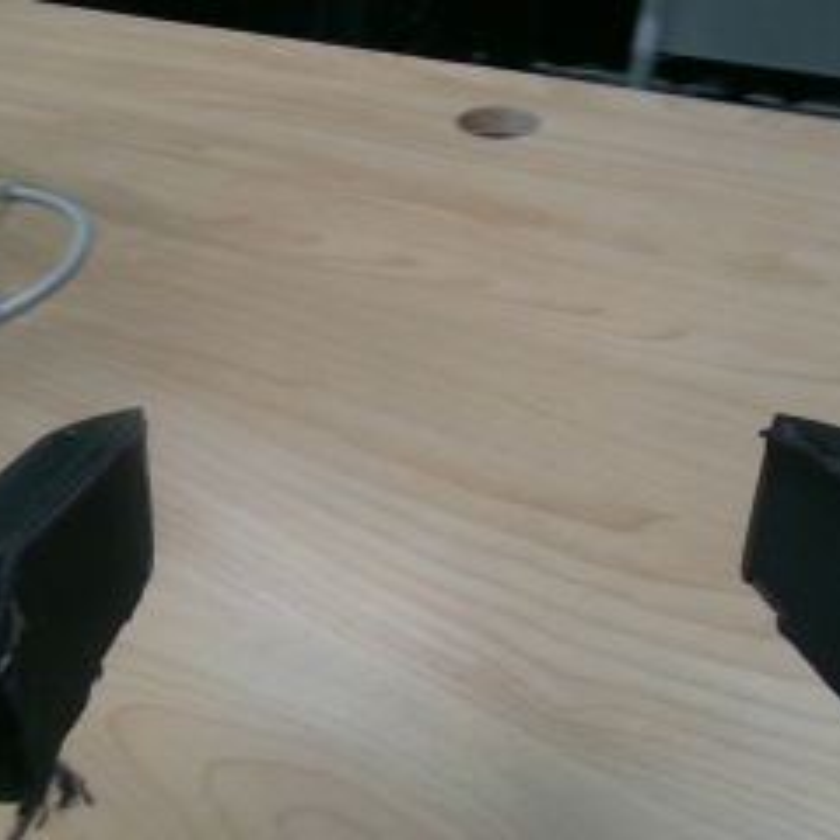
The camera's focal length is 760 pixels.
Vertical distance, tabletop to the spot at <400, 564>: 0mm
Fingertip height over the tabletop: 103mm
